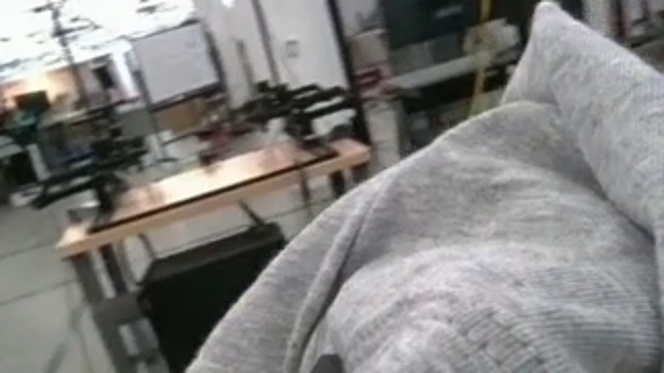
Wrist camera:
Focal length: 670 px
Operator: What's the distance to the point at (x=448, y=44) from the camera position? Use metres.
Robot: 2.66 meters
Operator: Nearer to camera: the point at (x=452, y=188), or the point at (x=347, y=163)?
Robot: the point at (x=452, y=188)
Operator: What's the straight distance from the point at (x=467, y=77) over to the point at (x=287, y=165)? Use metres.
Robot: 0.85 meters
